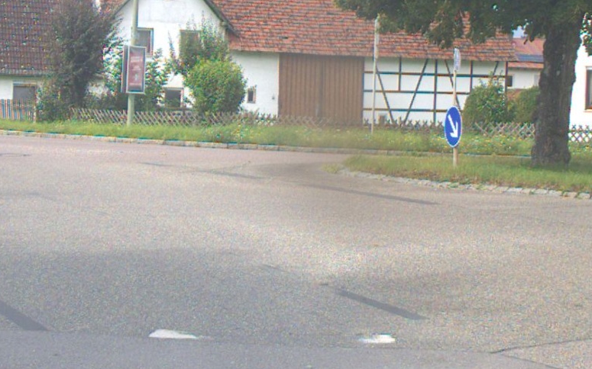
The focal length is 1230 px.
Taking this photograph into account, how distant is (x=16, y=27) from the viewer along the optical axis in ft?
182

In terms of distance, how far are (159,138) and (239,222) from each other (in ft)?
60.4

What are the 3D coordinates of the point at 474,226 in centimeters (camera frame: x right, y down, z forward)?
(187, 42, 1324)

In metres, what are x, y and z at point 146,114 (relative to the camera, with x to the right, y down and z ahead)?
(-4.77, -2.10, 39.08)

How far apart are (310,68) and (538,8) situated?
3886cm

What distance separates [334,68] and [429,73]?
5.04 metres

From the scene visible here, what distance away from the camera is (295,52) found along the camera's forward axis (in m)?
58.7

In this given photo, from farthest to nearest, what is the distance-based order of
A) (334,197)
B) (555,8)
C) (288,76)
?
(288,76) > (555,8) > (334,197)

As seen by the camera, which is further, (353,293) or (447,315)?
(353,293)

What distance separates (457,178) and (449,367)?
11838 mm

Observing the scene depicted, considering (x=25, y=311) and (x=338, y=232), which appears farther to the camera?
(x=338, y=232)

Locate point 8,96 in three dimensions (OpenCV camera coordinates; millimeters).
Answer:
(-12785, -3698, 54011)

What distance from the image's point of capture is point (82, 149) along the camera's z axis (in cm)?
2643

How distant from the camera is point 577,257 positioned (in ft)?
36.6

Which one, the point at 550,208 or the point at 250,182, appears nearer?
the point at 550,208

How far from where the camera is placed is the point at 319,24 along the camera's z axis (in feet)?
196

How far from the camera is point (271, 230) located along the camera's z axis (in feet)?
41.2

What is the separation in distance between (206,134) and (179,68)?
14978 millimetres

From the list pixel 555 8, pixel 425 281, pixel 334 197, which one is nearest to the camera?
pixel 425 281

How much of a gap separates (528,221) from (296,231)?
2.97 metres

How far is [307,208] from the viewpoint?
14.8m

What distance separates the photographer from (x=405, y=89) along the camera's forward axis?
60.8 m

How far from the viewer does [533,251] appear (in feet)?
37.5
